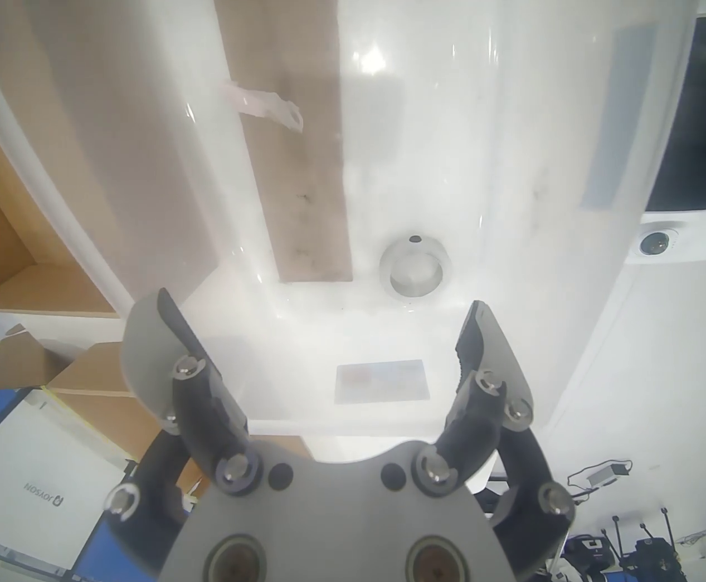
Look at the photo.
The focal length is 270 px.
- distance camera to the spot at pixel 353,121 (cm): 14.7
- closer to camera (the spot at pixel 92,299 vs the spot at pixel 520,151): spot at pixel 520,151
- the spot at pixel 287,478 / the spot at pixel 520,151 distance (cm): 18.6
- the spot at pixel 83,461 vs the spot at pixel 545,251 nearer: spot at pixel 545,251
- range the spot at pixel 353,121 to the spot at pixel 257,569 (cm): 18.0
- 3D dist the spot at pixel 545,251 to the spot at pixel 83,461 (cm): 391.2
